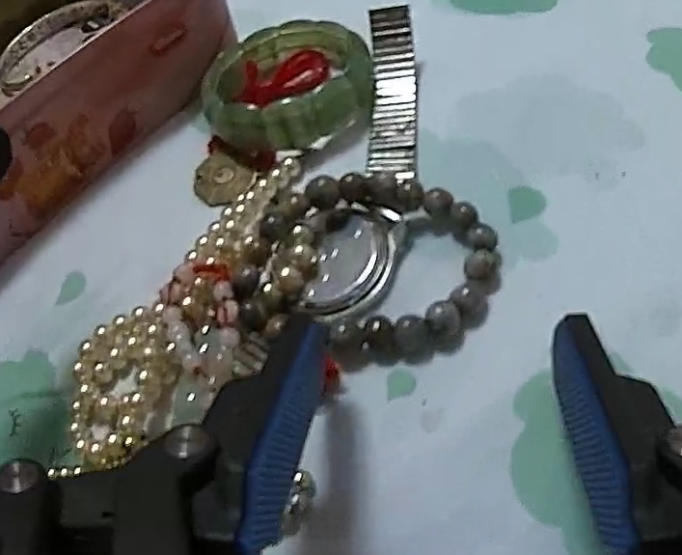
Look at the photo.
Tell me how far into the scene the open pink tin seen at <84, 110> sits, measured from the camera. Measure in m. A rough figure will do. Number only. 0.19
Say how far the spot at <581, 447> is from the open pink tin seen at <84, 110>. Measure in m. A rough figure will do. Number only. 0.19
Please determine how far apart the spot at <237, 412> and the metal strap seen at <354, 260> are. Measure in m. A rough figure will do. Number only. 0.07
